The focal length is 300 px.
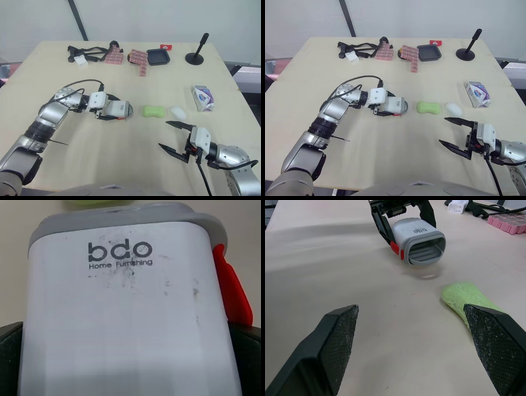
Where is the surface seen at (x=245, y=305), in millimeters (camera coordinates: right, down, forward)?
(35, 2, 94)

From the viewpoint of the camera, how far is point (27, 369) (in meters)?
0.077

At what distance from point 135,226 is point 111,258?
0.048ft

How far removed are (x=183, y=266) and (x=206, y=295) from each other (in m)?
0.011

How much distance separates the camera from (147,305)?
8.3 cm

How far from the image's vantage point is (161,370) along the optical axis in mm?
74

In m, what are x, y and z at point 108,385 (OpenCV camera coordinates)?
(-0.006, 0.022, 0.073)

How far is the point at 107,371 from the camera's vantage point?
0.075 meters

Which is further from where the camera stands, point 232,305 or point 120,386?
point 232,305

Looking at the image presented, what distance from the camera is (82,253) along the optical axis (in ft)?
0.307

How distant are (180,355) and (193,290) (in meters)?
0.020

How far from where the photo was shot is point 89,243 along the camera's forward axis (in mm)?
95

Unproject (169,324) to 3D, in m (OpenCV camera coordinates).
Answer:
(0.010, 0.007, 0.081)

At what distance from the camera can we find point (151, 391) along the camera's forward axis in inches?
2.83

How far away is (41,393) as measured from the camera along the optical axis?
0.072 meters

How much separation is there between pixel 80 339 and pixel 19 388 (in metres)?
0.021

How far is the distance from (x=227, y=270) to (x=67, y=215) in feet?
0.189

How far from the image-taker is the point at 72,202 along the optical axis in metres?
0.186

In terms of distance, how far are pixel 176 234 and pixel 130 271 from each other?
21 mm
